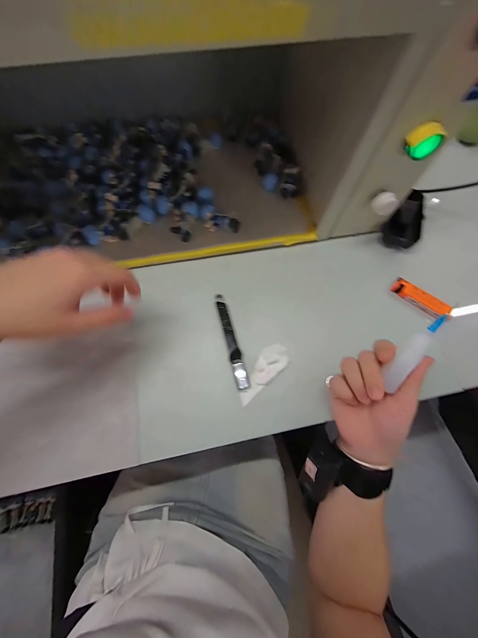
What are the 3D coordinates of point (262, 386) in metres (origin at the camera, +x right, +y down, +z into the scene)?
(0.029, 0.083, 0.286)

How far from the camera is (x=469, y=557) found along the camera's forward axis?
54.0 centimetres

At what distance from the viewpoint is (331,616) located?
25.5 centimetres

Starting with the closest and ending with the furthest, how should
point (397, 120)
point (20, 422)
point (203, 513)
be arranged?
point (397, 120) → point (20, 422) → point (203, 513)

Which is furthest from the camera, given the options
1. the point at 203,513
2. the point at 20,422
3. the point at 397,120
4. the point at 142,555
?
the point at 203,513

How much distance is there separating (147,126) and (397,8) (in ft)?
1.283

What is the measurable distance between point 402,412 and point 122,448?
0.989ft

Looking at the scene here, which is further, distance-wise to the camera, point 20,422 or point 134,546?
point 134,546

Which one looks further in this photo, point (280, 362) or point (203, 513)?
point (203, 513)

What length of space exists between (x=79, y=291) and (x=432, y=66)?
13.36 inches

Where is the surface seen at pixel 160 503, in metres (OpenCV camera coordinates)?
(-0.126, 0.297, 0.372)

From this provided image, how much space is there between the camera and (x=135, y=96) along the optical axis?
0.398 meters

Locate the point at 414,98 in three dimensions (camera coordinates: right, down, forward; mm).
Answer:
(155, -194, 203)

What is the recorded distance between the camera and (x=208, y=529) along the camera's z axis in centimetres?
34.6

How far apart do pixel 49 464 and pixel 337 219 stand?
46.6 centimetres

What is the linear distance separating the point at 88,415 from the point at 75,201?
0.306 m

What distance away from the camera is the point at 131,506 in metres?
0.374

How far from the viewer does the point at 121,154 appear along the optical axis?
1.255ft

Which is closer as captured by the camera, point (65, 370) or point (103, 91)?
point (65, 370)

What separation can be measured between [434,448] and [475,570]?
25.0cm

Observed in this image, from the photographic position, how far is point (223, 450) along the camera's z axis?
400 mm

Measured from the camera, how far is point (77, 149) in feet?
1.277

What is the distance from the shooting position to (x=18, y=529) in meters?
0.500
